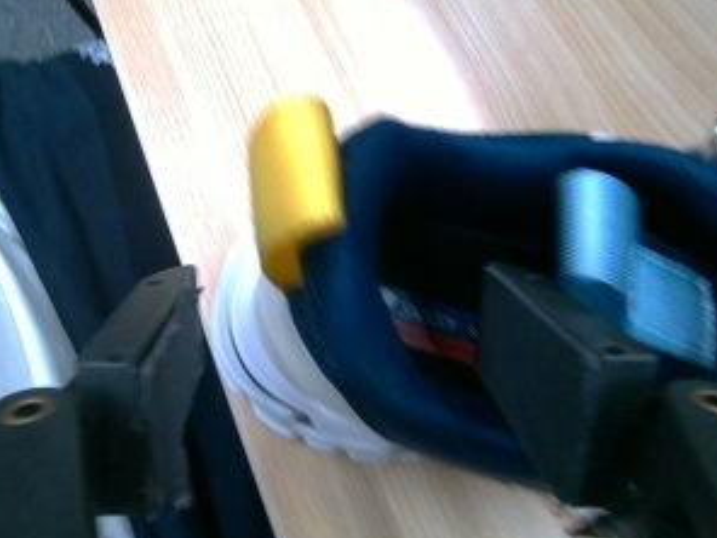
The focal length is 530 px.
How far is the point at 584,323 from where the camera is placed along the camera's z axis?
78 mm

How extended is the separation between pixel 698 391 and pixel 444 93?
0.557ft

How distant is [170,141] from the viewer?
20.1 cm

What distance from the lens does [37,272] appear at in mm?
213

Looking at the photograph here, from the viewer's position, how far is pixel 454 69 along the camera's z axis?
22.1 cm

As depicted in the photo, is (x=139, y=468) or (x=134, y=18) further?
(x=134, y=18)

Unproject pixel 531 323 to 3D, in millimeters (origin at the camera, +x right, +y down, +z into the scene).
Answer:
(26, 8, 84)

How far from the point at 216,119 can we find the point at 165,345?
6.05 inches

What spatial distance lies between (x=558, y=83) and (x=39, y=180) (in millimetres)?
226

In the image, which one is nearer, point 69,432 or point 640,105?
point 69,432

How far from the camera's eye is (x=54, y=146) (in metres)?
0.229

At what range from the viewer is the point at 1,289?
19.0 cm

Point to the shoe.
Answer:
(463, 204)

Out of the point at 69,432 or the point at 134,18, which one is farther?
the point at 134,18

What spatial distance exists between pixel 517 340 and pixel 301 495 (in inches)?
4.35

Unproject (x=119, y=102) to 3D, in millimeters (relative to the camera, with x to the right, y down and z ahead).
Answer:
(-113, -79, 238)

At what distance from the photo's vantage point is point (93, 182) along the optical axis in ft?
0.753

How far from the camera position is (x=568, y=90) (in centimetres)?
22.1
